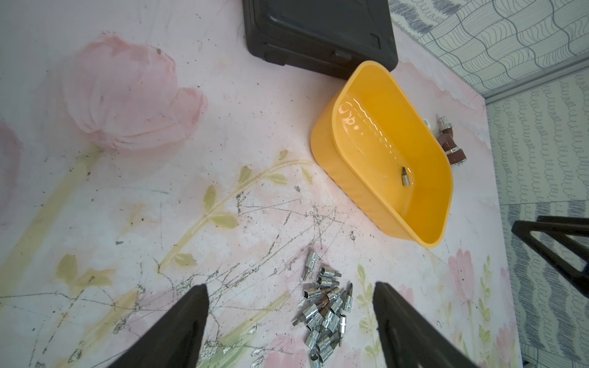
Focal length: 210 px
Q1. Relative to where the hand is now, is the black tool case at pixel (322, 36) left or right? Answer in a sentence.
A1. Compared with the jaws, the black tool case at pixel (322, 36) is off to the right.

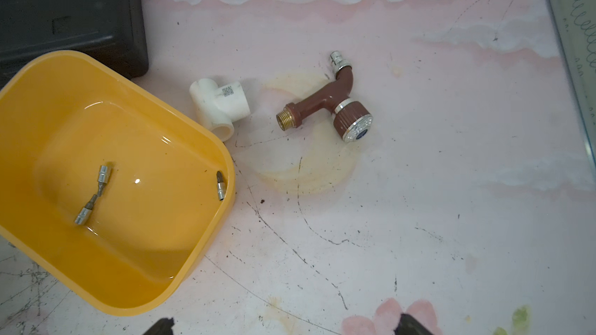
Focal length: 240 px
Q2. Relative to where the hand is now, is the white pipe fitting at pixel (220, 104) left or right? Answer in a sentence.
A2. Compared with the jaws, the white pipe fitting at pixel (220, 104) is off to the left.

